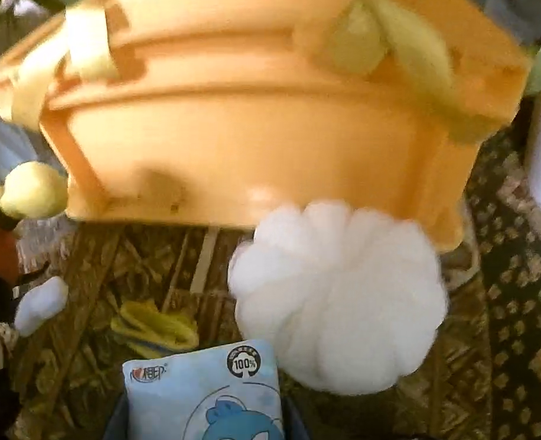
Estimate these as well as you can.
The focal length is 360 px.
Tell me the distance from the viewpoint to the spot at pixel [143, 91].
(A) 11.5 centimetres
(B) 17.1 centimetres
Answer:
B
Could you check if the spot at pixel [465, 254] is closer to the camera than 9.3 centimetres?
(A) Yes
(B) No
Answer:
B
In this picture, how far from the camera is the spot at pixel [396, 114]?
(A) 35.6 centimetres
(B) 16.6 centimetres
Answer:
B
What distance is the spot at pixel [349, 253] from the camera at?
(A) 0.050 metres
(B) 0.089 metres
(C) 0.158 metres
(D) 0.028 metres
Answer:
C
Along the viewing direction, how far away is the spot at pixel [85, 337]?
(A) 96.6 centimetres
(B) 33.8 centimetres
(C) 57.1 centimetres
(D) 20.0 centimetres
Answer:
D
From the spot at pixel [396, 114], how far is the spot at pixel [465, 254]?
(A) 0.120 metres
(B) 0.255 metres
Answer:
A
